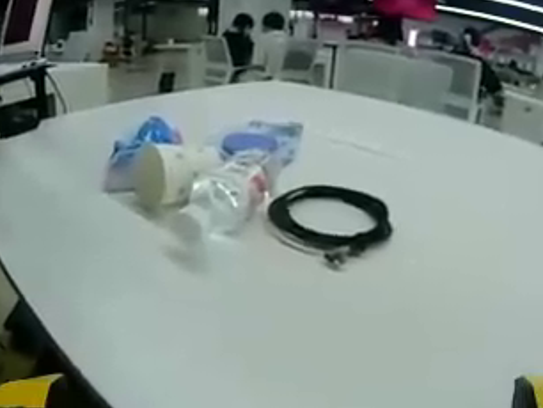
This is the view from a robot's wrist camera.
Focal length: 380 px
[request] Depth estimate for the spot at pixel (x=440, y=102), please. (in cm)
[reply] Somewhere near 128.2 centimeters.
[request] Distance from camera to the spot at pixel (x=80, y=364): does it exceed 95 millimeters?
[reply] yep
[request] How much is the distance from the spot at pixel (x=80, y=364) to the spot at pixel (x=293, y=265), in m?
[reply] Roughly 0.194 meters in a straight line.
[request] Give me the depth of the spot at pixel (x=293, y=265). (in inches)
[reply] 12.9 inches or so.
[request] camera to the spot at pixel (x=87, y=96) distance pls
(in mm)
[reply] The spot at pixel (x=87, y=96) sits about 2084 millimeters away.
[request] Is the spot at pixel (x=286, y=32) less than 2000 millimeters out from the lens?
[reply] nope
